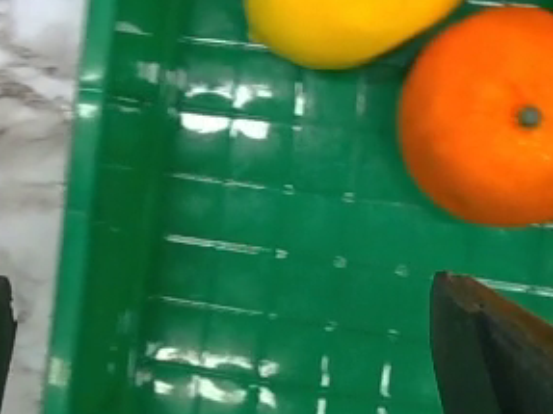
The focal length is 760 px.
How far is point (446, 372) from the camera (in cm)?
13.9
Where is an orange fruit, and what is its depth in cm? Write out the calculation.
Position in the image: (511, 104)
Endpoints: (511, 8), (511, 226)
Size in the image = 226 - 8 = 218 px
True size ~ 7.2 cm
Depth = focal length * true size / size in the image = 760 * 7.2 / 218 = 25.1 cm
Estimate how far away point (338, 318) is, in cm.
31.3
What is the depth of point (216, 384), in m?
0.322
